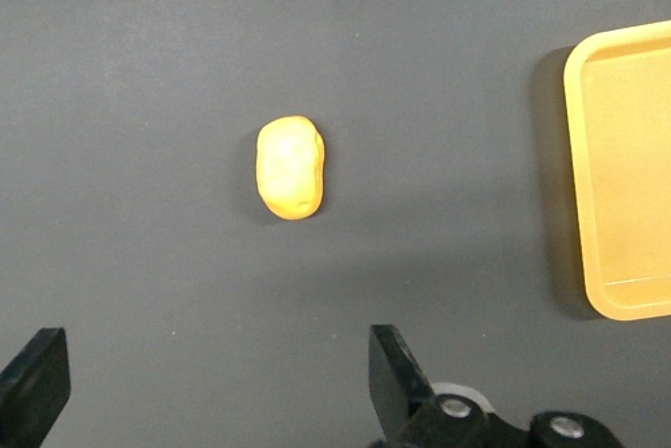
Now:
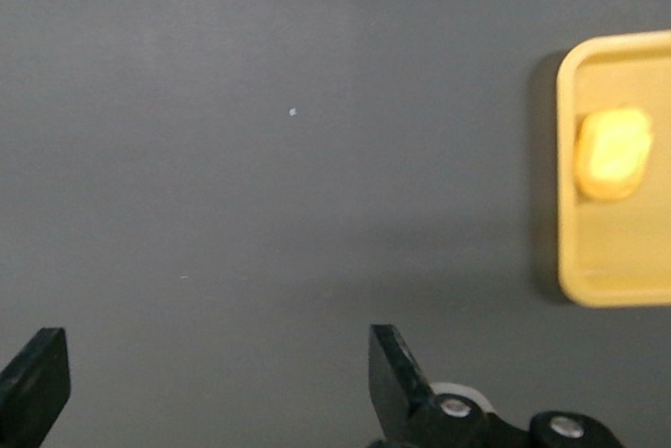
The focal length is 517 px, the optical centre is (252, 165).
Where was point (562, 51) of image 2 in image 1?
[565, 48]
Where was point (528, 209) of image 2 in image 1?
[542, 221]
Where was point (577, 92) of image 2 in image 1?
[586, 89]
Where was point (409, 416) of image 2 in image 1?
on the gripper
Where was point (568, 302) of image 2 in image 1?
[593, 316]
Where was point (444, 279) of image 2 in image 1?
[460, 306]
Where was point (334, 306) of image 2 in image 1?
[343, 348]
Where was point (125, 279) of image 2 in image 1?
[108, 342]
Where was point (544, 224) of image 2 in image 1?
[561, 235]
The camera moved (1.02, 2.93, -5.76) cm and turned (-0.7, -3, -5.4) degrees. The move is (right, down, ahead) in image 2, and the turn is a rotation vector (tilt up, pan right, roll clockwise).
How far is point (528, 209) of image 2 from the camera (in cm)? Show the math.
Same point in image 1: (542, 221)
Lens distortion: small
With the camera's turn undone = (542, 221) rotated by (0.7, 3, 5.4) degrees = (572, 245)
Disparity in x = 572 - 528 = 44 px
Pixels from centre = 572 - 252 = 320 px
Depth = (focal length * move right - pixels from centre * move ahead) / disparity = (517 * 1.02 - 320 * (-5.76)) / 44 = (527.34 - (-1843.2)) / 44 = 2370.54 / 44 = 53.9 cm
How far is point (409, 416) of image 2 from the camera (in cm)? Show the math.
Same point in image 1: it moves with the camera, so can't triangulate
Estimated depth: about 11.3 cm
